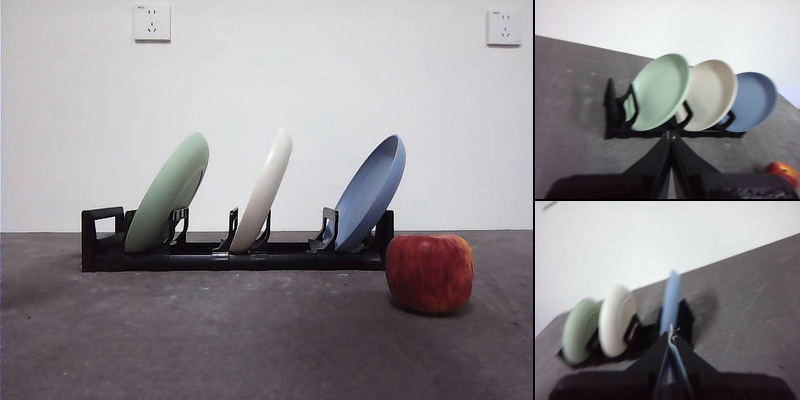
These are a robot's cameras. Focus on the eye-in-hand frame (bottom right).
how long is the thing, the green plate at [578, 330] 18.4 cm
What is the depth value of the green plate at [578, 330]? 48.9 cm
